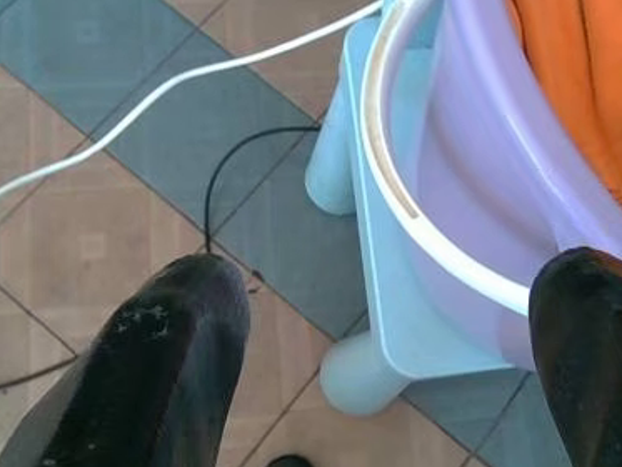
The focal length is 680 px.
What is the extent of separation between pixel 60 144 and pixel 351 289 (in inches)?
15.43

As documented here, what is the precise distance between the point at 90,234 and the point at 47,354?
0.476ft

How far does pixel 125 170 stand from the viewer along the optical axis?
83.1 cm

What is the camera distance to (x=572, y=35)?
10.27 inches

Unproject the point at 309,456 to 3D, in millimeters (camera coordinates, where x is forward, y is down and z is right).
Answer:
(755, 250, -1)

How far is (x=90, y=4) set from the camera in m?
0.883

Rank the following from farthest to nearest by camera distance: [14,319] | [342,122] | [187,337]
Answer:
[14,319]
[342,122]
[187,337]

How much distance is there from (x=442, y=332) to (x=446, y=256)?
10.13 inches

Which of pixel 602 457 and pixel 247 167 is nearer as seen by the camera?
pixel 602 457

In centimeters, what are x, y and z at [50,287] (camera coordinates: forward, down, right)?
(79.5, 6.3, -29.9)

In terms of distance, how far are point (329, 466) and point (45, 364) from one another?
33.8cm

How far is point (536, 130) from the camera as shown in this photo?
184 mm

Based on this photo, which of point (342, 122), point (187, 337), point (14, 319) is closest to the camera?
point (187, 337)

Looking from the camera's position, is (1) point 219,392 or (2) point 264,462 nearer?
(1) point 219,392

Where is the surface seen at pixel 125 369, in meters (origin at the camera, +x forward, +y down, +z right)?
(0.068, 0.014, -0.018)

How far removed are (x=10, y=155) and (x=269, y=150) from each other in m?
0.309

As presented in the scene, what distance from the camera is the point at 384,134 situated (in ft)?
0.948

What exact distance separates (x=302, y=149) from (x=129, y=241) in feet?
0.773

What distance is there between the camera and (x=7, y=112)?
0.845 meters

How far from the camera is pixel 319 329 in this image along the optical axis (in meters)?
0.790

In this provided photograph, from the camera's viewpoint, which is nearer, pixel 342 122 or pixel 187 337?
pixel 187 337

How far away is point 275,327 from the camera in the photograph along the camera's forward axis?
79.0 cm

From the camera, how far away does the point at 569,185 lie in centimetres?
17.9
